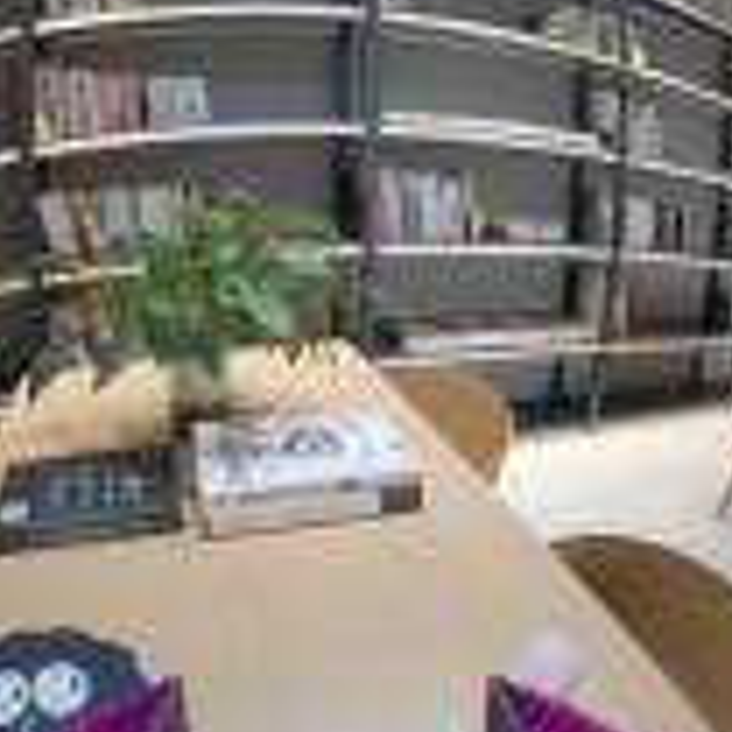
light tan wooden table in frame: YES
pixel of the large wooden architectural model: No large wooden architectural model in this image
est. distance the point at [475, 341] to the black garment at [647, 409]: Not visible
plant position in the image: [214, 285]
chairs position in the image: [700, 651]
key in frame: NO
